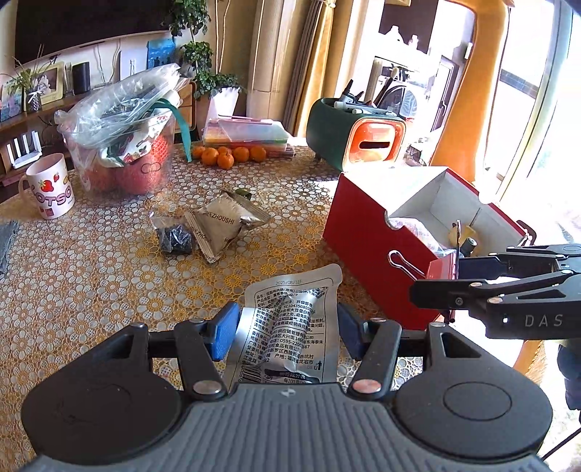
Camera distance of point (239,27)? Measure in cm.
138.1
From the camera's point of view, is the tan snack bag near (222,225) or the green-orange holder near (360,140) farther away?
green-orange holder
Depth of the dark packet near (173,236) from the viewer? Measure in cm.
32.6
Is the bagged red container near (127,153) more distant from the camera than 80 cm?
No
